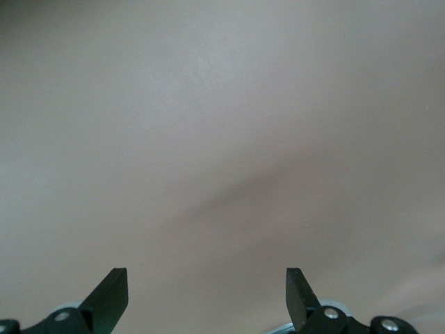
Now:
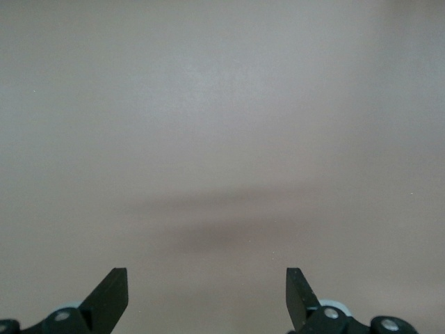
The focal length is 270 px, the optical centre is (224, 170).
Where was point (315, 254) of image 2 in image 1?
[348, 204]
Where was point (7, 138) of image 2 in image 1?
[23, 214]
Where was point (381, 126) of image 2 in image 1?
[368, 49]
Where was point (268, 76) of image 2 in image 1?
[229, 51]
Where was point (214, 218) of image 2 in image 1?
[236, 209]
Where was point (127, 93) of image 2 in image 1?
[104, 128]
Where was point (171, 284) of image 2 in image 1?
[222, 282]
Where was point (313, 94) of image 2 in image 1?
[284, 49]
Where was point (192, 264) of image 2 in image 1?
[234, 258]
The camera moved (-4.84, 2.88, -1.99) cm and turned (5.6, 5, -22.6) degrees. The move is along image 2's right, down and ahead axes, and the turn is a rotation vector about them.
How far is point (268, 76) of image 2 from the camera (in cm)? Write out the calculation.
In image 1: (229, 51)
Lens distortion: small
Corrected for the turn = (229, 51) rotated by (-5.6, -5, 22.6) degrees = (245, 87)
Parallax in x = 245 - 268 = -23 px
Pixels from centre = 245 - 224 = 21 px
Depth = (focal length * move right - pixels from centre * move ahead) / parallax = (270 * (-4.84) - 21 * (-1.99)) / (-23) = (-1306.8 - (-41.79)) / (-23) = -1265.01 / (-23) = 55.0 cm
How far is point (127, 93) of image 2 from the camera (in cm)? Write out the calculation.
In image 1: (104, 128)
Lens distortion: small
Corrected for the turn = (104, 128) rotated by (-5.6, -5, 22.6) degrees = (99, 105)
Parallax in x = 99 - 127 = -28 px
Pixels from centre = 99 - 224 = -125 px
Depth = (focal length * move right - pixels from centre * move ahead) / parallax = (270 * (-4.84) - (-125) * (-1.99)) / (-28) = (-1306.8 - 248.75) / (-28) = -1555.55 / (-28) = 55.6 cm
